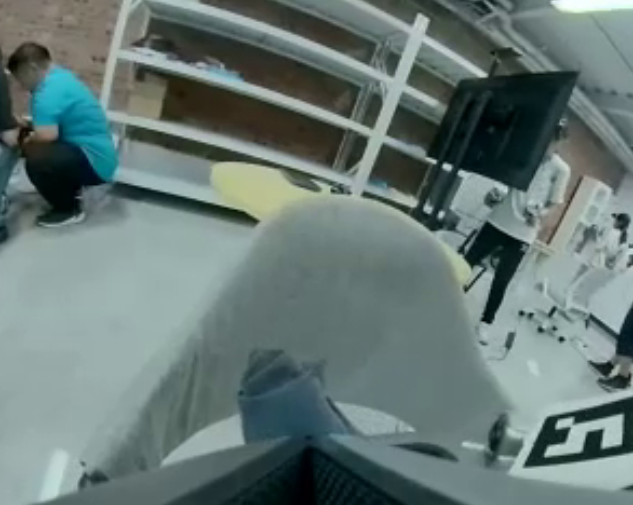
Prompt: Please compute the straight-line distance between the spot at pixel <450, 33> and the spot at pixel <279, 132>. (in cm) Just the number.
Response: 197

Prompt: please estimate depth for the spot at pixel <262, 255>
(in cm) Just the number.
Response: 33

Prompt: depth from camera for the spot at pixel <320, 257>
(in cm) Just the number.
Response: 37

